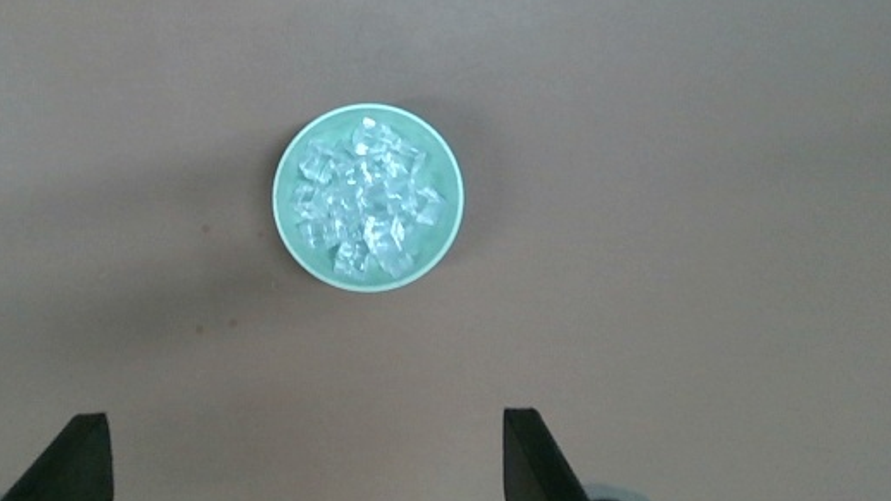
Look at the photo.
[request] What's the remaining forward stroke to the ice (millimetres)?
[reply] 326 mm or so.
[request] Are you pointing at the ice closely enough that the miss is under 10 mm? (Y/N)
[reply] N
